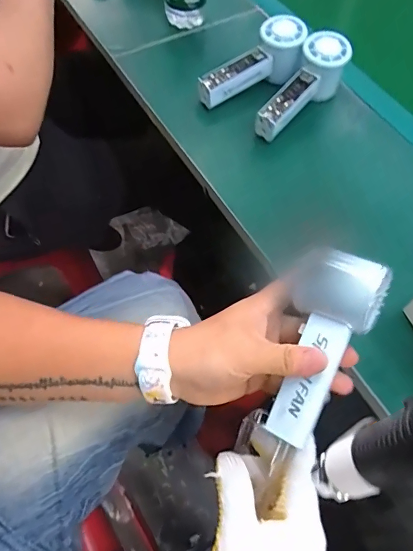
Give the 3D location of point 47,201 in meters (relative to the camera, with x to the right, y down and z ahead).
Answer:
(-0.252, -0.117, 0.640)

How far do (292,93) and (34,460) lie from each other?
491 mm

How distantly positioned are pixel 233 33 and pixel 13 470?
0.657 metres

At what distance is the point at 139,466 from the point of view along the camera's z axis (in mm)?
969

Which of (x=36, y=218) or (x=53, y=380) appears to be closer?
(x=53, y=380)

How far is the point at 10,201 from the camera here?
0.612 meters

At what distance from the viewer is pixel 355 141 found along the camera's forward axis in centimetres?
61.6

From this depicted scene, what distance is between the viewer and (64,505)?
401mm

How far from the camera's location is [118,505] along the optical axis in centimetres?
78.6

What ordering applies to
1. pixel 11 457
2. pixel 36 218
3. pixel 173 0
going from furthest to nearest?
pixel 36 218 > pixel 173 0 > pixel 11 457

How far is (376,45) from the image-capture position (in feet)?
5.555

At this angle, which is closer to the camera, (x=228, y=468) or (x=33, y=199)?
(x=228, y=468)

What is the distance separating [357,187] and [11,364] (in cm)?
57.7

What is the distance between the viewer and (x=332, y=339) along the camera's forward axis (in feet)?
0.991

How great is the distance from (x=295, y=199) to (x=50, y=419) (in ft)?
1.651

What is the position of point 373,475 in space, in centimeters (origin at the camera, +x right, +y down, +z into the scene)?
(7.7, 9.3, 18.7)

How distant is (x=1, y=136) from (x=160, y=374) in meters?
0.336

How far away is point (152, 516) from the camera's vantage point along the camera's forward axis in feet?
3.042

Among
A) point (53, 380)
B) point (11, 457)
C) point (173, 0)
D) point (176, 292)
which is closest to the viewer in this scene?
point (53, 380)

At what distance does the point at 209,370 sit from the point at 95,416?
162mm

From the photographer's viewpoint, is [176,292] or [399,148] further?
[399,148]

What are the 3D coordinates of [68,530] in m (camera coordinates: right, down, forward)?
(-0.142, 0.263, 0.417)

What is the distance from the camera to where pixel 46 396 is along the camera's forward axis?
33.2cm
